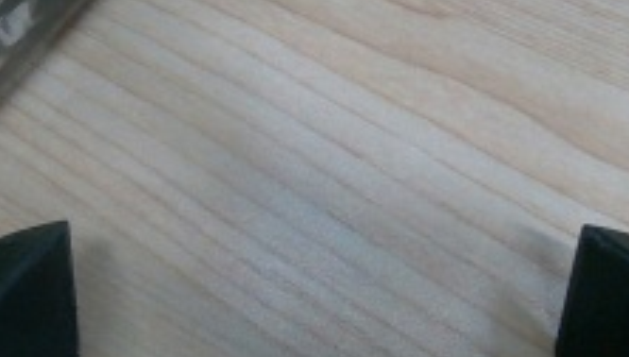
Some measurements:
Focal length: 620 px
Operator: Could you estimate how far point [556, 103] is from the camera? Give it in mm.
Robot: 132 millimeters
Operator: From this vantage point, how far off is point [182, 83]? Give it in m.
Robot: 0.127 meters
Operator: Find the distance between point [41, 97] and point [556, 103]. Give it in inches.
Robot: 4.1 inches
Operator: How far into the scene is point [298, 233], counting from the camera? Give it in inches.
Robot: 4.4 inches
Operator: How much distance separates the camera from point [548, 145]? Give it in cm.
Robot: 12.6 centimeters
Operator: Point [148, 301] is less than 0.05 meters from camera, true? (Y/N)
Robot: N
